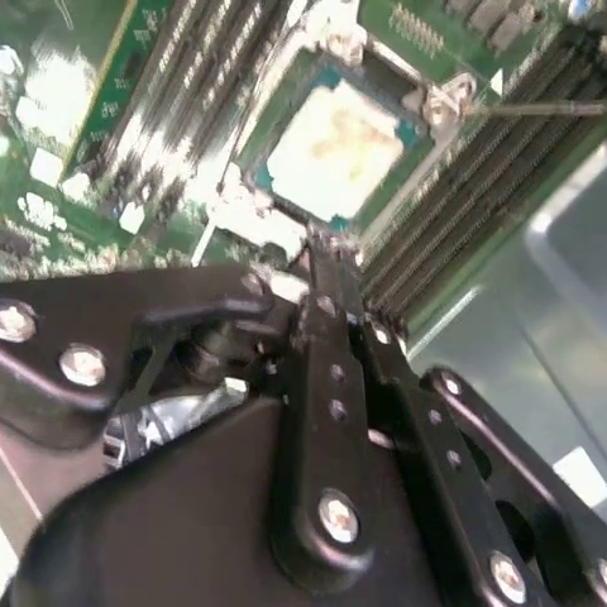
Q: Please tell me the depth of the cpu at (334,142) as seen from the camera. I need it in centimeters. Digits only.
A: 19.3
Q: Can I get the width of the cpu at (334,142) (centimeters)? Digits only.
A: 4.3
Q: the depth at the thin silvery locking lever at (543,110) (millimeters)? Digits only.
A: 194
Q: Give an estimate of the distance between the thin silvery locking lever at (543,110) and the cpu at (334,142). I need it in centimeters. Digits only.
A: 8.3
